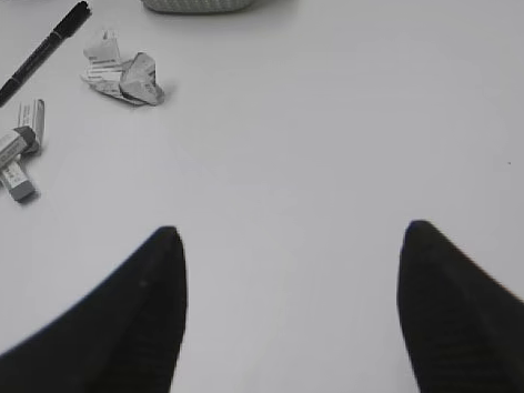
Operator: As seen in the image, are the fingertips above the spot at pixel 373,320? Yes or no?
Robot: Yes.
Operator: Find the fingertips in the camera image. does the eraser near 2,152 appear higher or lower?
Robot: Higher.
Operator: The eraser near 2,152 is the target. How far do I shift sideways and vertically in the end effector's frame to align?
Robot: Left by 8.5 in, down by 3.9 in.
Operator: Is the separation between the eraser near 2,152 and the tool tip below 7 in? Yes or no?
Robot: No.
